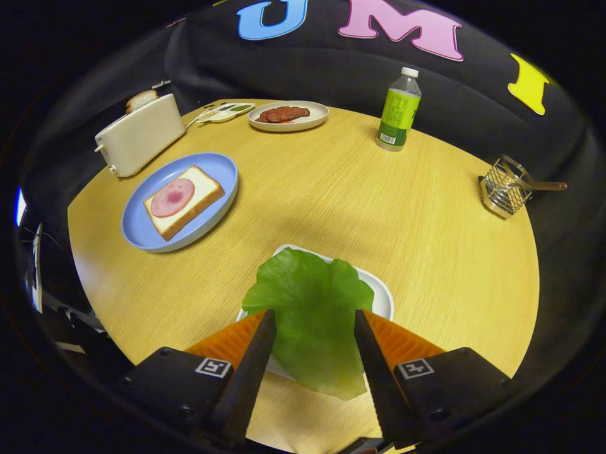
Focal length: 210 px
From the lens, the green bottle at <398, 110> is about 0.294 metres away.
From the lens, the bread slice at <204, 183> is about 0.277 metres away.
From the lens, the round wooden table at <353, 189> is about 0.302 metres away.
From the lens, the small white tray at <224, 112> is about 0.509 metres away.
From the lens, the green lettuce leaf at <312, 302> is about 0.161 metres away.
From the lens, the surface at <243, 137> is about 0.421 metres away.
